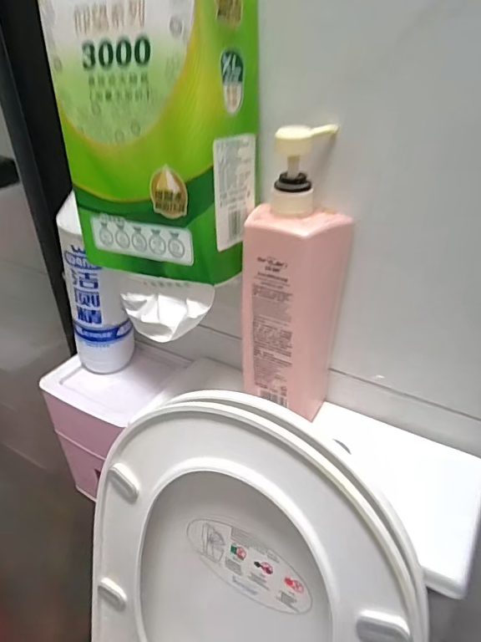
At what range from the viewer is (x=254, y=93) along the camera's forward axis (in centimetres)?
39.7

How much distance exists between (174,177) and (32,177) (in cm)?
29.4

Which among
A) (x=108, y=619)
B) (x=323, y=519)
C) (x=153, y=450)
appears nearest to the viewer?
(x=323, y=519)

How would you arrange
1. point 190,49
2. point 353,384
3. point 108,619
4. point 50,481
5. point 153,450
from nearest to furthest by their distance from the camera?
1. point 190,49
2. point 153,450
3. point 353,384
4. point 108,619
5. point 50,481

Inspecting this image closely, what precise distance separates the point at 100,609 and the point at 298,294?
18.46 inches

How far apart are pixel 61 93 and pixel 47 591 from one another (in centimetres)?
102.0

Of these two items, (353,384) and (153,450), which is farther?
(353,384)

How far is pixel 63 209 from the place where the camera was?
512mm

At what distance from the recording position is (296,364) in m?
0.447

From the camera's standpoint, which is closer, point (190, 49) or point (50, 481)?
point (190, 49)

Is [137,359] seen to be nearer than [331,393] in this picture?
No

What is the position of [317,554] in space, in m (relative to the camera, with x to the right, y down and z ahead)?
(0.061, 0.185, 0.372)

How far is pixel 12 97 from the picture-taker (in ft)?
1.770

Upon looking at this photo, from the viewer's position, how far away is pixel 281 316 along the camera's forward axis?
17.01 inches

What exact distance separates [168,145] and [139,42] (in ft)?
0.244

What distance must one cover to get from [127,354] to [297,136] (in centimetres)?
38.5

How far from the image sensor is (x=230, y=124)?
1.245ft

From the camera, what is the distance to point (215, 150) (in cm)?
37.0

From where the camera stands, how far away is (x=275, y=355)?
1.500 ft

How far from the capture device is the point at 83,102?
401 millimetres

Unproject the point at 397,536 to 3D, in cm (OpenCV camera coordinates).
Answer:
(11.8, 16.2, 35.3)

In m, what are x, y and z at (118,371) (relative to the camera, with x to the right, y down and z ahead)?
(-0.167, 0.069, 0.642)

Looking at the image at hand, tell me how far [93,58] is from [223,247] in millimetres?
182
